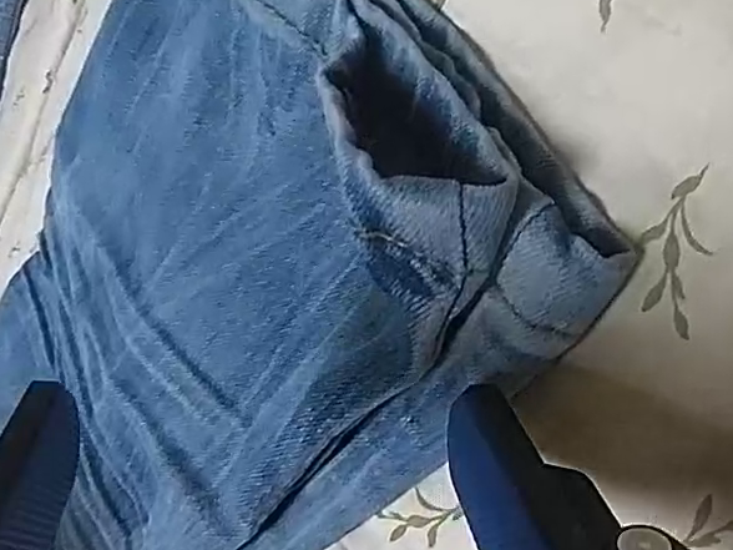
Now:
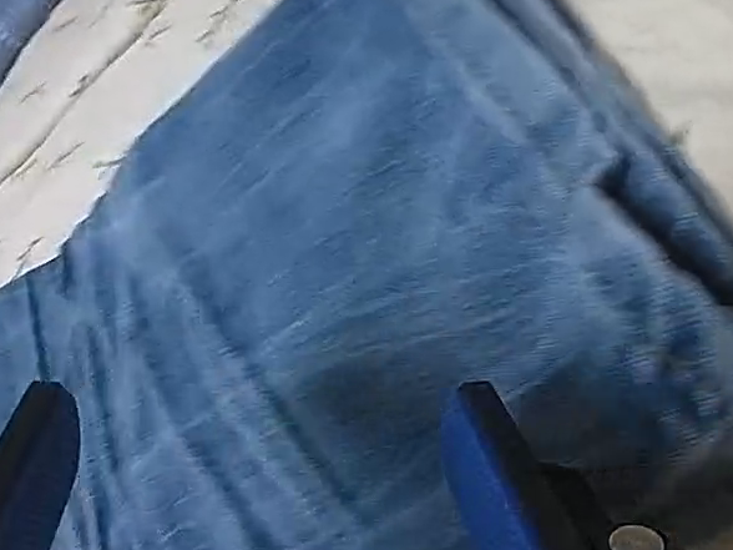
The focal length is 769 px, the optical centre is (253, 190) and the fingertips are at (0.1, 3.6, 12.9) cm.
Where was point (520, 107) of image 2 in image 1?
[289, 16]
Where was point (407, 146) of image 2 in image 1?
[226, 76]
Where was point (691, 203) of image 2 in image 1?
[435, 66]
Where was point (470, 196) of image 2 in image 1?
[278, 107]
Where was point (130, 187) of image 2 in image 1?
[60, 172]
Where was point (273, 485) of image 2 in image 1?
[176, 405]
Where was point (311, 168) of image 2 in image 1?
[168, 117]
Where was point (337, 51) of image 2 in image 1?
[172, 5]
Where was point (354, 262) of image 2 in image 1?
[200, 193]
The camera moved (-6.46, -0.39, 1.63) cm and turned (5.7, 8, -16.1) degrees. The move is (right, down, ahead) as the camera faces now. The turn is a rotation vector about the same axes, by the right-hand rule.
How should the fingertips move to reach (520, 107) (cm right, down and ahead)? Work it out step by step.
In image 1: (289, 16)
Lens distortion: small
Without the rotation = (289, 16) rotated by (-5.7, -8, 16.1) degrees = (219, 96)
Disparity in x = 219 - 520 = -301 px
Pixels from centre = 219 - 253 = -34 px
Depth = (focal length * move right - pixels from centre * move ahead) / disparity = (769 * (-6.46) - (-34) * 1.63) / (-301) = (-4967.74 - (-55.42)) / (-301) = -4912.32 / (-301) = 16.3 cm
Right of the camera ~ 5.9 cm
Down from the camera ~ -1.8 cm
Offset = (right, down, depth) - fingertips = (5.9, -1.8, 16.3) - (0.1, 3.6, 12.9) = (5.8, -5.4, 3.4) cm
Would closing now pinch that exact spot? no
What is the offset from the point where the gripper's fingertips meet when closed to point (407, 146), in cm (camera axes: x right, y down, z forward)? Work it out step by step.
In image 1: (226, 76)
Lens distortion: small
Without the rotation = (226, 76) rotated by (-5.7, -8, 16.1) degrees = (142, 133)
Disparity in x = 142 - 407 = -265 px
Pixels from centre = 142 - 253 = -111 px
Depth = (focal length * move right - pixels from centre * move ahead) / disparity = (769 * (-6.46) - (-111) * 1.63) / (-265) = (-4967.74 - (-180.93)) / (-265) = -4786.81 / (-265) = 18.1 cm
Right of the camera = (x - centre x) * depth / focal length = (407 - 253) * 18.1 / 769 = 3.6 cm
Down from the camera = (y - centre y) * depth / focal length = (146 - 190) * 18.1 / 769 = -1.0 cm
Offset = (right, down, depth) - fingertips = (3.6, -1.0, 18.1) - (0.1, 3.6, 12.9) = (3.5, -4.6, 5.2) cm
Would closing now pinch that exact spot? no
